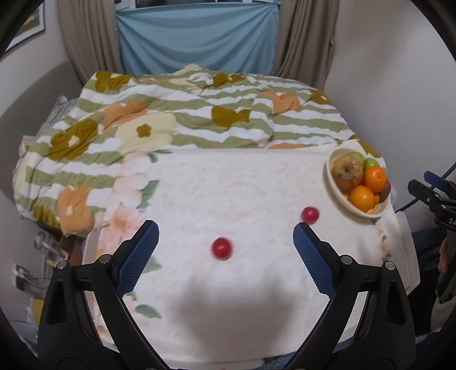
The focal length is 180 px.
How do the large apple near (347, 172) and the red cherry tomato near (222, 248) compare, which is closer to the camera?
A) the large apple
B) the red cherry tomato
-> B)
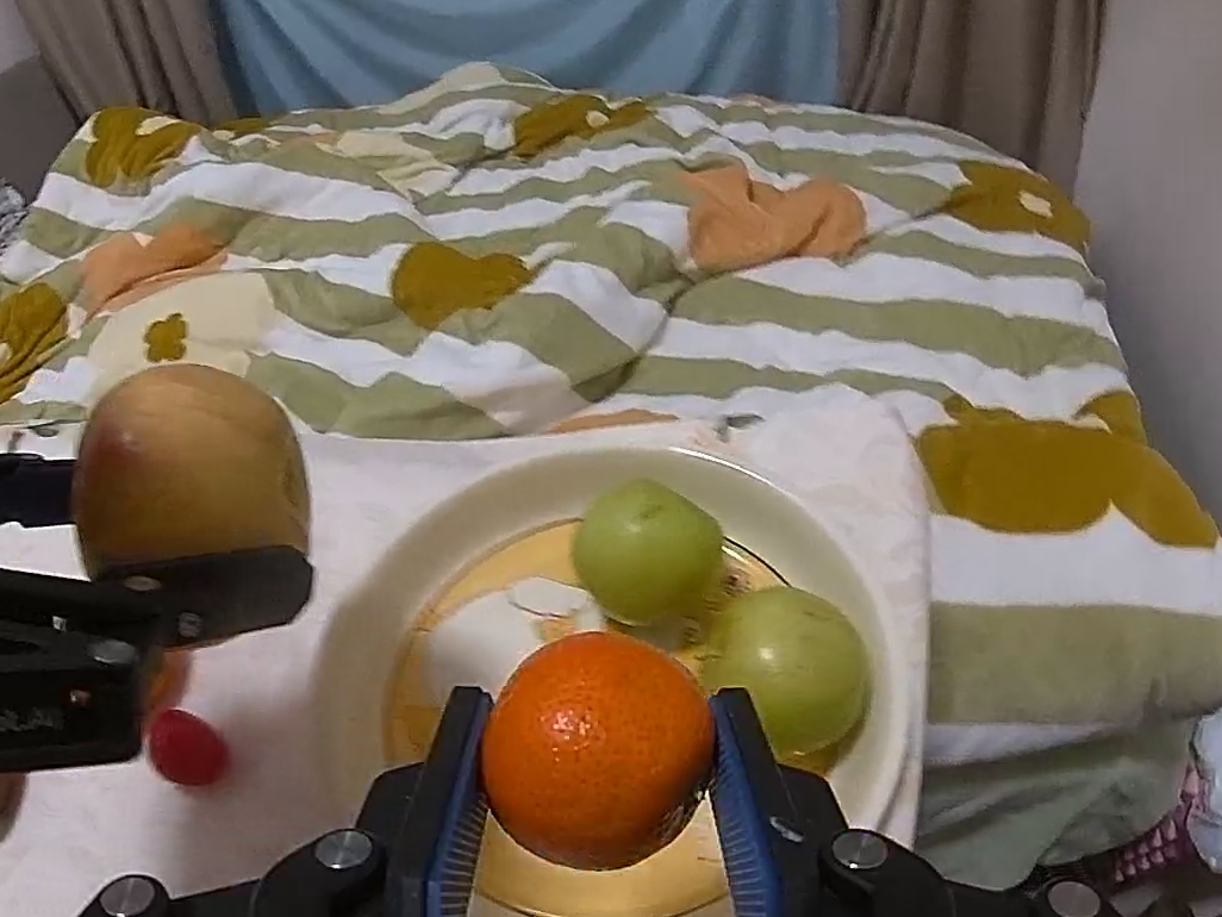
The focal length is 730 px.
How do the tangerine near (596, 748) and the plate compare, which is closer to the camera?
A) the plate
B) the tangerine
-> B)
